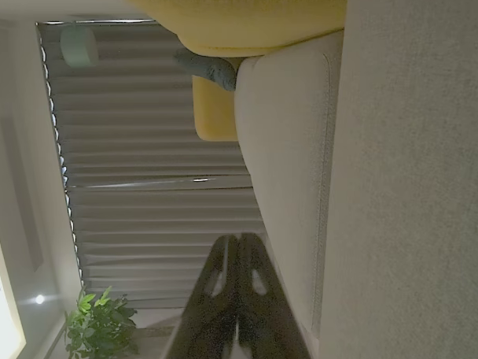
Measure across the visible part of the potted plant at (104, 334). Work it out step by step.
Actual span ~ 68.6 cm
Opposite edges: (77, 301), (122, 357)
Span in the image = sqrt((122 - 77)**2 + (357 - 301)**2) = 72 px
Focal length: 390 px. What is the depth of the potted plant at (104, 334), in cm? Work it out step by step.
Distance = focal length * actual span / span in the image = 390 * 68.6 / 72 = 371.6 cm
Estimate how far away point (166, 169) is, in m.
3.900
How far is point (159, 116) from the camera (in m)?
3.703
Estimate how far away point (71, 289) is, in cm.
430.1
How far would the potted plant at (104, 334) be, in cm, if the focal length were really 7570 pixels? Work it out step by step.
Distance = focal length * actual span / span in the image = 7570 * 68.6 / 72 = 7212.5 cm
